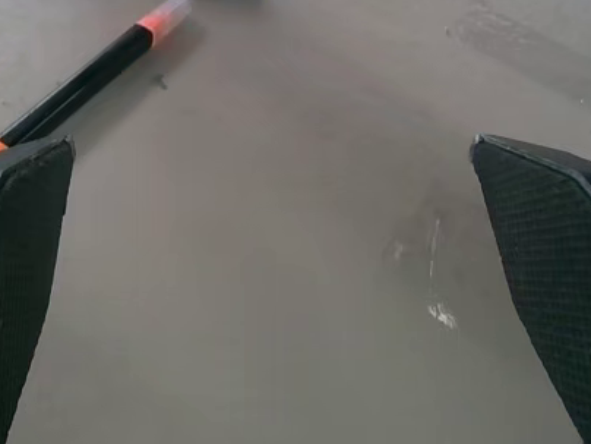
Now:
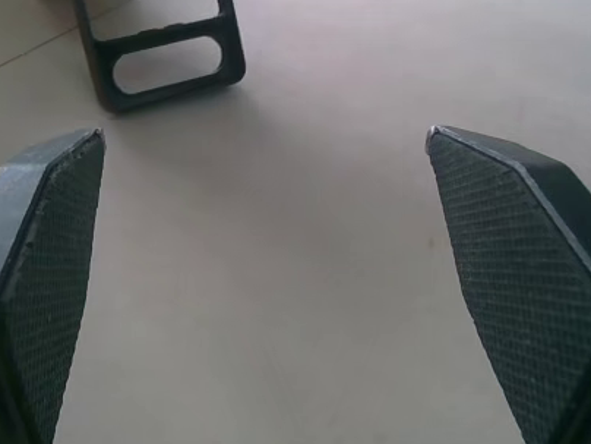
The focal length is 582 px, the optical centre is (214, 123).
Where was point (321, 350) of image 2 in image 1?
[221, 26]
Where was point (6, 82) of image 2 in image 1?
out of view
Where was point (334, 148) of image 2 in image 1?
out of view
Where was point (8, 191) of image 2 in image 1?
on the gripper
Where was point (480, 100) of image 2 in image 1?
out of view
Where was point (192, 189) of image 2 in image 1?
out of view
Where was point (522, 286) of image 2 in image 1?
on the gripper
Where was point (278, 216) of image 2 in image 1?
out of view
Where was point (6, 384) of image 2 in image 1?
on the gripper
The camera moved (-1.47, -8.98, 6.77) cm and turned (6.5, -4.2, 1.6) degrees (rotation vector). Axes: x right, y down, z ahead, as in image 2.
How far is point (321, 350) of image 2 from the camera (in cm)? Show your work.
Match in image 1: (221, 26)
Lens distortion: small
With the camera's turn undone = (221, 26) rotated by (-6.5, 4.2, -1.6) degrees = (262, 92)
Shift in y = 92 − 350 = -258 px
Pixels from centre = 92 − 123 = -31 px
Depth = (focal length × move down − pixels from centre × move ahead) / shift = (582 × (-8.98) − (-31) × 6.77) / (-258) = (-5226.36 − (-209.87)) / (-258) = -5016.49 / (-258) = 19.4 cm
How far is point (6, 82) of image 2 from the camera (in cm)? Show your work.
Match in image 1: out of view, so can't triangulate
Depth ≈ 28.3 cm
